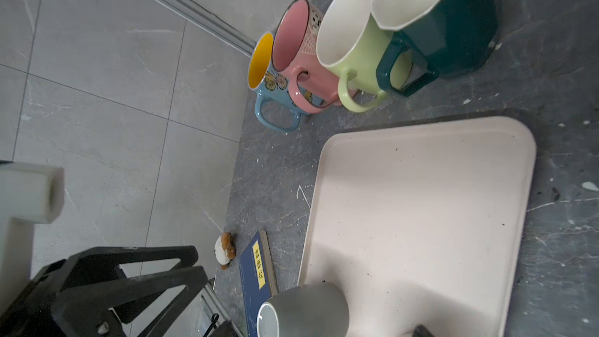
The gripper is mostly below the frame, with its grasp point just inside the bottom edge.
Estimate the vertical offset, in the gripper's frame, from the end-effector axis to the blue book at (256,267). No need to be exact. Down 0.25 m.
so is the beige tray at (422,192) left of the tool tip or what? No.
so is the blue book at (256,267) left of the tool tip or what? Yes.
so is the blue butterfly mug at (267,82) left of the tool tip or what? Yes.
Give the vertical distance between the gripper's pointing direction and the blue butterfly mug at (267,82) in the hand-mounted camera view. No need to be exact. Up 0.08 m.
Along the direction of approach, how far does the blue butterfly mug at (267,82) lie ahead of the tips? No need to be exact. Approximately 0.34 m.
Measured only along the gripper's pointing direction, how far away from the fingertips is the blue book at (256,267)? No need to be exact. Approximately 0.33 m.
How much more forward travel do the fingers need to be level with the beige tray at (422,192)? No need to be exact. Approximately 0.18 m.
